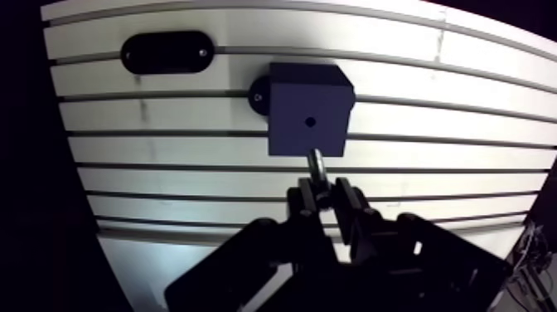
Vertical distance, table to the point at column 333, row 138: 71 millimetres
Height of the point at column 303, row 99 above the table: 71 millimetres
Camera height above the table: 333 millimetres
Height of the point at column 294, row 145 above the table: 71 millimetres
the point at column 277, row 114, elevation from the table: 72 millimetres
